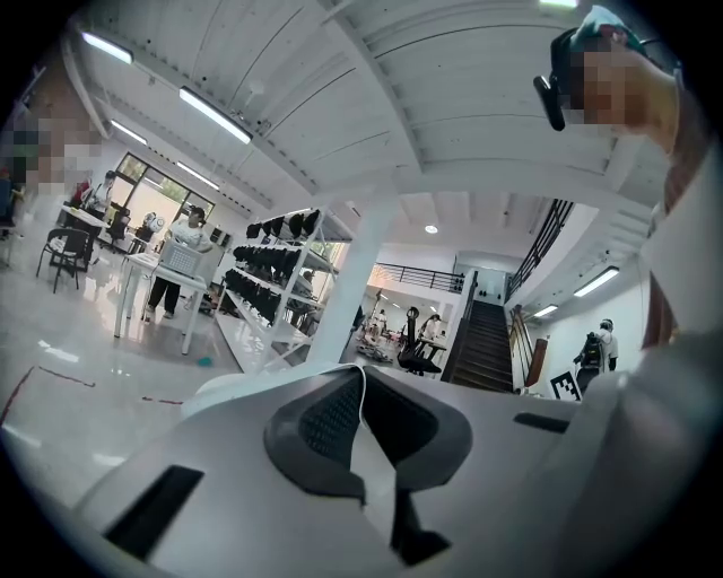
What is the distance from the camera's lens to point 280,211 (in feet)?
12.581

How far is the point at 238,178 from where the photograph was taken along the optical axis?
10.436 ft

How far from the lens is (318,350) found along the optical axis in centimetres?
158.6

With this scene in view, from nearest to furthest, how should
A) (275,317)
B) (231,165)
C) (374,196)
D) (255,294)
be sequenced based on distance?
(275,317) → (255,294) → (374,196) → (231,165)

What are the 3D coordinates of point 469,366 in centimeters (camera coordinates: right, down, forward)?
(224.0, 166.9, 299.0)

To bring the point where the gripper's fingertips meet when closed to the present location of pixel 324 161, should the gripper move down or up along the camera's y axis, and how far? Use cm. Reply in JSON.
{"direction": "up", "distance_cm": 191.7}

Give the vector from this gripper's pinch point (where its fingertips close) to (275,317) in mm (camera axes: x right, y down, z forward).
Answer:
(-732, 218, 1233)

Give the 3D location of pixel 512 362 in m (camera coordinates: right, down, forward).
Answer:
(3.324, 1.700, 2.831)

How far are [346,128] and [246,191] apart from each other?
3264mm

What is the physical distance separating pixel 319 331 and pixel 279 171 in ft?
9.931

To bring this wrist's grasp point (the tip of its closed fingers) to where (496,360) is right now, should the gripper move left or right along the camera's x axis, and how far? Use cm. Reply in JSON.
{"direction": "right", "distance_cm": 301.0}

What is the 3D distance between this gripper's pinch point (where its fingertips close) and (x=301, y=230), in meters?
1.723

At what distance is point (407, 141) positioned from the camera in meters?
1.351

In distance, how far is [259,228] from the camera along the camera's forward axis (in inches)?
92.02

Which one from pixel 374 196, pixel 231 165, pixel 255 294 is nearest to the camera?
pixel 255 294

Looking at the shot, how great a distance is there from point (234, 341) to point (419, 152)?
3.228m

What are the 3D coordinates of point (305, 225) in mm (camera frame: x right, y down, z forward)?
(-504, -555, 1473)

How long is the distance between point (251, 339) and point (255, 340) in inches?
2.75

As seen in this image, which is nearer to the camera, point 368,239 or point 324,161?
point 368,239

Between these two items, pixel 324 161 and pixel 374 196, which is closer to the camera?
pixel 374 196

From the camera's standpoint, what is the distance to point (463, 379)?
105.80 inches

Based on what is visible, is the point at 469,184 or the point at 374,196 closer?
the point at 469,184

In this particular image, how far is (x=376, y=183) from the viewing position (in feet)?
6.645

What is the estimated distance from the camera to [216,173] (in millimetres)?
2762

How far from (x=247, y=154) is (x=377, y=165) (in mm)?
2443

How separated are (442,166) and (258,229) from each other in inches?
104.84

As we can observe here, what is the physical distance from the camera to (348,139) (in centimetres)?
171.8
